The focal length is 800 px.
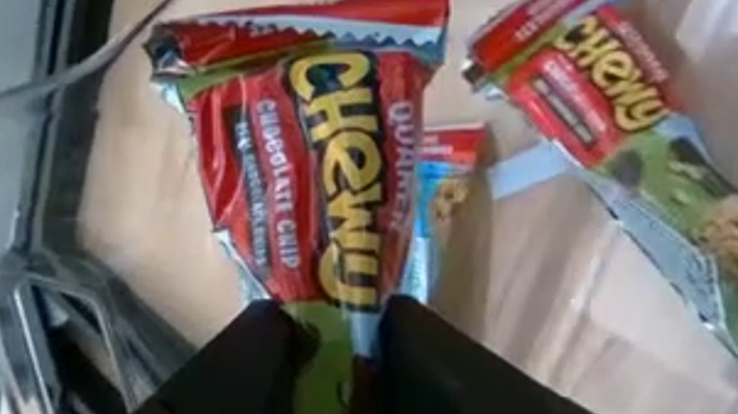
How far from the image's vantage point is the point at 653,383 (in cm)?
22.0

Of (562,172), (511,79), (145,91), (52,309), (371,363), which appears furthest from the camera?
(52,309)

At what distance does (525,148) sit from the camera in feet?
0.76

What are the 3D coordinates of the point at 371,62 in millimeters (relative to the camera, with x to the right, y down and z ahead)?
(0, -18, 102)

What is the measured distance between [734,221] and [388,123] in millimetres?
110

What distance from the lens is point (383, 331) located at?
0.10 metres

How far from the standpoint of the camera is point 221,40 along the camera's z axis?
0.355 feet

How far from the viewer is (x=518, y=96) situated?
19.7 centimetres

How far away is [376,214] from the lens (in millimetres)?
98

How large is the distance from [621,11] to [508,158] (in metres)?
0.05

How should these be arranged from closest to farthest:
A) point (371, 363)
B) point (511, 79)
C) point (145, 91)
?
point (371, 363) → point (511, 79) → point (145, 91)

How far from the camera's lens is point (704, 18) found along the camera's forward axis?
0.20 m

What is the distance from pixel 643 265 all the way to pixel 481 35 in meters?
0.07

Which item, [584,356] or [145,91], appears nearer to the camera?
[584,356]

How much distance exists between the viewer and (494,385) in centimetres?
7.9

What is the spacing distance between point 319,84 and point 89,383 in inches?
12.14

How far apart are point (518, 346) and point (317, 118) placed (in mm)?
159

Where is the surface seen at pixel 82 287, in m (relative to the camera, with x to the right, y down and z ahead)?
(-0.133, 0.038, 0.355)

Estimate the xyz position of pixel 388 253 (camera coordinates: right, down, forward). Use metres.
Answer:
(0.002, 0.006, 0.099)

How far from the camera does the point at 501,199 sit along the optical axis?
23.8 cm

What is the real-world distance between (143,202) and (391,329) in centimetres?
26.8

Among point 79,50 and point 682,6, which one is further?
point 79,50

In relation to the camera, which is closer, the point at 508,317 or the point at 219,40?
the point at 219,40
